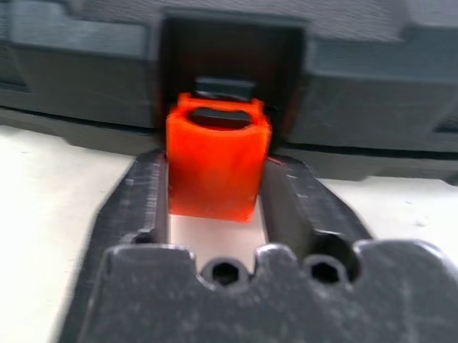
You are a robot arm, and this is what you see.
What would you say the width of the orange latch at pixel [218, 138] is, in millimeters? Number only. 27
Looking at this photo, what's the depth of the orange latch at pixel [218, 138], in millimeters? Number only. 86
